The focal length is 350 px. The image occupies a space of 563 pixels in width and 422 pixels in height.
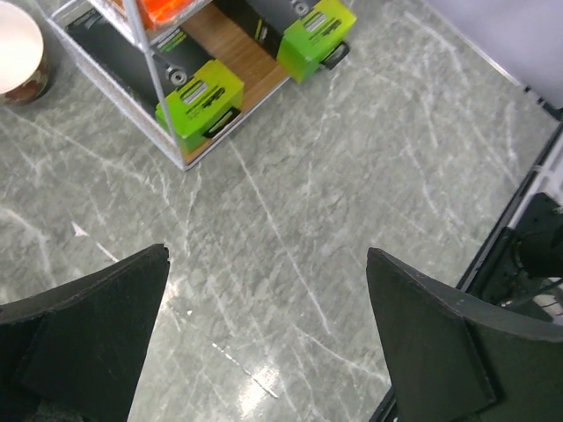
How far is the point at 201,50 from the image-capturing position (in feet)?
1.307

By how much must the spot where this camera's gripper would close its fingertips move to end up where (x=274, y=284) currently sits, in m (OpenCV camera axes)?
(-0.002, 0.071, 0.282)

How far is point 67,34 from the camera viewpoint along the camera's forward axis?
369 mm

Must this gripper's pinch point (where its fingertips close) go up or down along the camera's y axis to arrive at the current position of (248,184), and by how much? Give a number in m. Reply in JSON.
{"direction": "up", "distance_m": 0.055}

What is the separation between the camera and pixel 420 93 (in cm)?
52.1

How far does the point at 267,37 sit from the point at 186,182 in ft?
0.705

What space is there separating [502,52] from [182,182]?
21.85 inches

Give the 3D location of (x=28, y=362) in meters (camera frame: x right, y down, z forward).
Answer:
(-0.050, 0.030, 0.068)

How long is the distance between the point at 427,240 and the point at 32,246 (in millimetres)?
497

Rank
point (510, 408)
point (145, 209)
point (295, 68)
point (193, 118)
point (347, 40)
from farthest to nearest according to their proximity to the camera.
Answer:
point (347, 40), point (295, 68), point (145, 209), point (193, 118), point (510, 408)

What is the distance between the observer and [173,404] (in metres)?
0.387

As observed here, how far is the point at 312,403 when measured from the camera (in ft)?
1.358

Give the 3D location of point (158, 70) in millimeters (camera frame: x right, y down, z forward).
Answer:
(-137, -161, 386)

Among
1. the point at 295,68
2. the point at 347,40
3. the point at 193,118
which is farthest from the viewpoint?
the point at 347,40

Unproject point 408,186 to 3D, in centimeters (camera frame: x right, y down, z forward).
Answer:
(18.2, -3.8, 48.8)

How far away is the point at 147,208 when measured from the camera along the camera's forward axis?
16.58 inches

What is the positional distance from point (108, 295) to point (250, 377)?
1.159 feet

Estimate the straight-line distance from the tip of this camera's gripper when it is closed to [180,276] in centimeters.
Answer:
29.4

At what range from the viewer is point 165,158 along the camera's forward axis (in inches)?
17.17

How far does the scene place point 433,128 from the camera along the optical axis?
1.685 feet

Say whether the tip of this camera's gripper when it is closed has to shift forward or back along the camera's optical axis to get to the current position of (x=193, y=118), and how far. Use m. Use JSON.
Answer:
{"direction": "forward", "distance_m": 0.234}

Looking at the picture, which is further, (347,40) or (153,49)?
(347,40)

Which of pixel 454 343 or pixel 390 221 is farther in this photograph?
pixel 390 221

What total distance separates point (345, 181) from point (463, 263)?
204mm

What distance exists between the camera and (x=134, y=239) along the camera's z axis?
0.412 meters

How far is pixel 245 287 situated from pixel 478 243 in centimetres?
33.9

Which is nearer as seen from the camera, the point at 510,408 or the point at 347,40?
the point at 510,408
